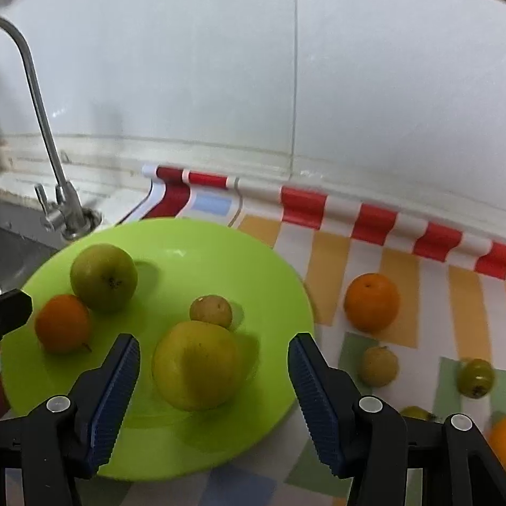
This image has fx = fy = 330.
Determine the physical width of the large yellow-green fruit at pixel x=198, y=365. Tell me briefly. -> I'd say 4.8 centimeters.
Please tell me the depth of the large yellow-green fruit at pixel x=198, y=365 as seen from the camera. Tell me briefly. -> 15.8 centimeters or so.
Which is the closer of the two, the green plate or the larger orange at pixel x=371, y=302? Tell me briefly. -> The nearer one is the larger orange.
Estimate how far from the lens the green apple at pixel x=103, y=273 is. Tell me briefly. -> About 21.3 centimeters from the camera.
